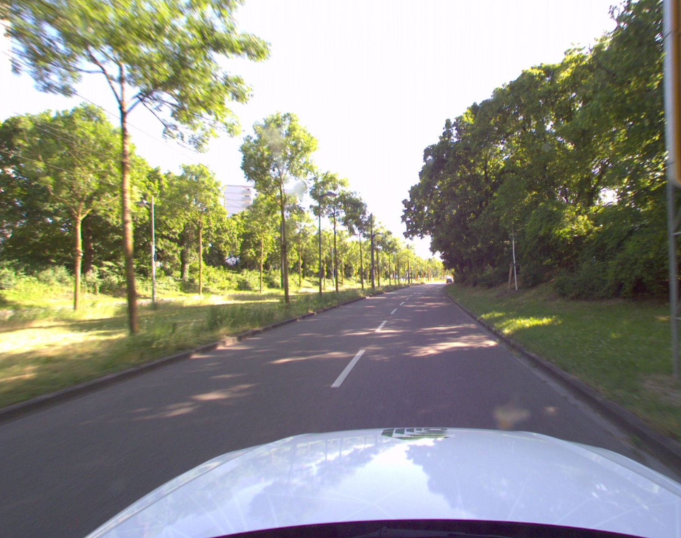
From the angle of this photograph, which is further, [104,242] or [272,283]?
[272,283]

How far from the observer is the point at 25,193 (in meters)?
37.2

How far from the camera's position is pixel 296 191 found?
19.8 m

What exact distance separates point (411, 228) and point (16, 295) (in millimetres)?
28562

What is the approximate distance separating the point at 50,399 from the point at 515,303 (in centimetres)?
1407

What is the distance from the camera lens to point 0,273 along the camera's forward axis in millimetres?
27356

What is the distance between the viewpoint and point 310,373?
6697 mm

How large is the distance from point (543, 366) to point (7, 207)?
37.4 m

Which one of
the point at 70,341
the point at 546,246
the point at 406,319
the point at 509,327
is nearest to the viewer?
the point at 509,327

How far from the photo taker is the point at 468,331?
11.0m

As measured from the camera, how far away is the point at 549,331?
8149 millimetres

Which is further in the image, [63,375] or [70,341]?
[70,341]

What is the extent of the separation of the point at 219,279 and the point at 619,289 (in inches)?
1923

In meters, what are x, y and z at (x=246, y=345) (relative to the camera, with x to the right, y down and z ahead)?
(-2.11, 1.79, 9.93)

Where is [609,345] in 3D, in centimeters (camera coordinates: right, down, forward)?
(454, 128, 610)

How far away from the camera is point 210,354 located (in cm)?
896

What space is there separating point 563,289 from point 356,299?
16243 mm

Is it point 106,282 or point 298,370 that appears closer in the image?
point 298,370

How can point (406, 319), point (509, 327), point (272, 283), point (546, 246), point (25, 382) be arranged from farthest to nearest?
point (272, 283), point (546, 246), point (406, 319), point (509, 327), point (25, 382)

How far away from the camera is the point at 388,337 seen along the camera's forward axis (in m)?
10.4

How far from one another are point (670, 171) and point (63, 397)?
752 centimetres

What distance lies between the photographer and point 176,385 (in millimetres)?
6465

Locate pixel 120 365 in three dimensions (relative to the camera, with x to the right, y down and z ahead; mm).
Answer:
(-3480, 1551, 7222)
